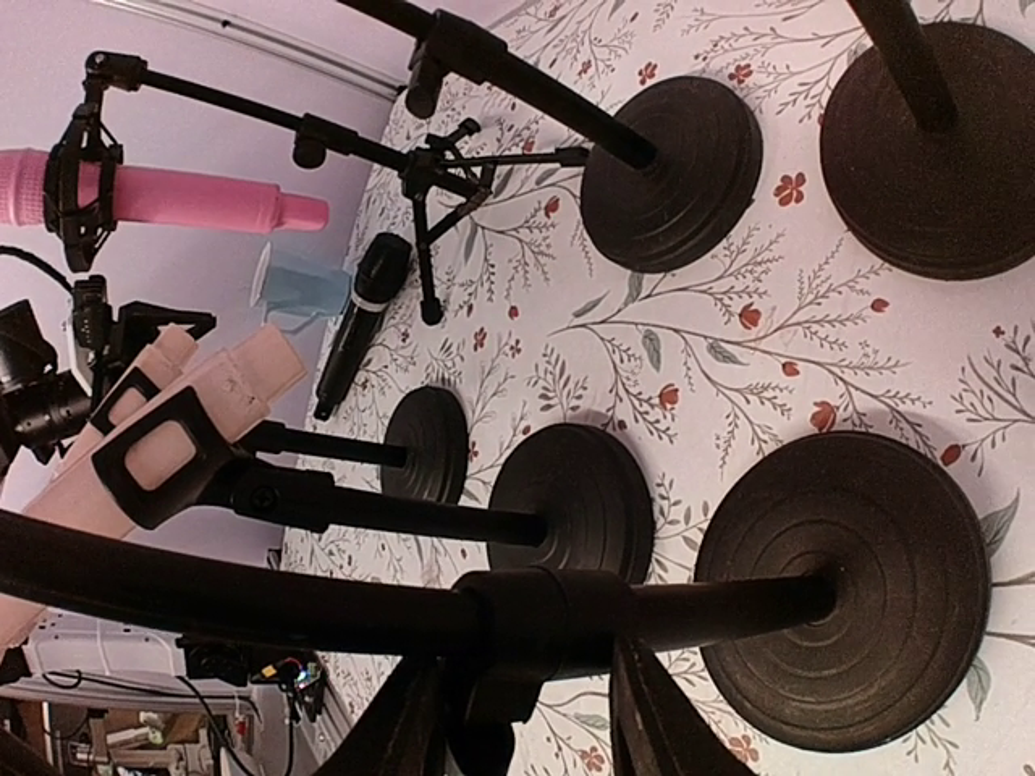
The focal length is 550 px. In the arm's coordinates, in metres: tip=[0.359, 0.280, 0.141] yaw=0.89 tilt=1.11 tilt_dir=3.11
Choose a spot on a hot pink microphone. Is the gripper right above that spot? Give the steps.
Hot pink microphone: at (196, 201)
Spot straight below the gripper: (526, 666)
Offset right in the image: about -0.200 m
Offset up in the image: about 0.215 m
Image right, in the arm's axes = (cos(yaw), sin(yaw)) = (cos(0.89), sin(0.89)) = (0.629, 0.777)
Image up, in the arm's axes = (-sin(yaw), cos(yaw)) = (-0.777, 0.629)
Move = offset right * image right + offset up * image up = -0.200 * (0.629, 0.777) + 0.215 * (-0.777, 0.629) = (-0.293, -0.020) m
Goal = tip + move = (0.359, 0.280) + (-0.293, -0.020) = (0.066, 0.260) m
Distance to move = sqrt((-0.293)^2 + (-0.020)^2) = 0.294 m
Lined up (within 0.02 m)? 0.294 >= 0.02, so no
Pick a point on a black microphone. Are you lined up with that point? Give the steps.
Black microphone: at (382, 270)
Spot straight below the gripper: (526, 666)
Offset right in the image: about -0.323 m
Offset up in the image: about 0.289 m
Image right, in the arm's axes = (cos(yaw), sin(yaw)) = (cos(0.89), sin(0.89)) = (0.629, 0.777)
Image up, in the arm's axes = (-sin(yaw), cos(yaw)) = (-0.777, 0.629)
Move = offset right * image right + offset up * image up = -0.323 * (0.629, 0.777) + 0.289 * (-0.777, 0.629) = (-0.428, -0.069) m
Goal = tip + move = (0.359, 0.280) + (-0.428, -0.069) = (-0.069, 0.211) m
Distance to move = sqrt((-0.428)^2 + (-0.069)^2) = 0.434 m
Lined up (within 0.02 m)? 0.434 >= 0.02, so no
